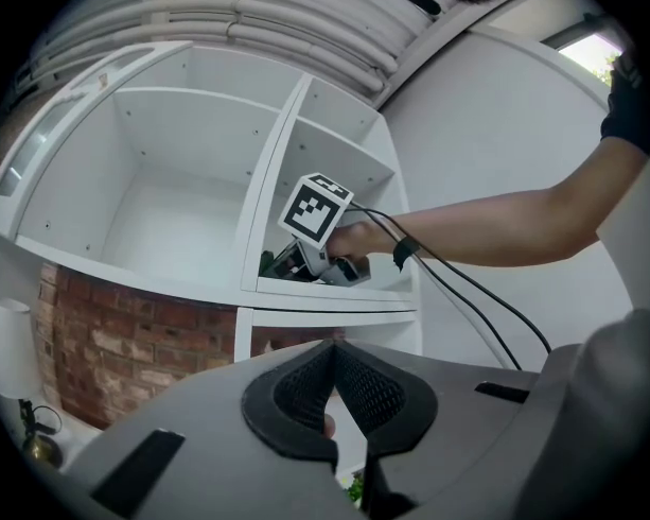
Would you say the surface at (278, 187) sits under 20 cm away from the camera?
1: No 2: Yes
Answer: 1
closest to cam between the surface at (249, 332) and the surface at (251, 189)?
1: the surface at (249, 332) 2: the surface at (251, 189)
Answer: 1
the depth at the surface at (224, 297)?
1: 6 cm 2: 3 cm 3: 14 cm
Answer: 3
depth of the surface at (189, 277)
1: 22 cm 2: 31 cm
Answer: 2
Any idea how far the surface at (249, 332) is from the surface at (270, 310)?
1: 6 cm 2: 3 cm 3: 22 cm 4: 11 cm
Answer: 2
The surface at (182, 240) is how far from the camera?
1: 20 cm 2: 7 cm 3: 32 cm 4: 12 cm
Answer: 3
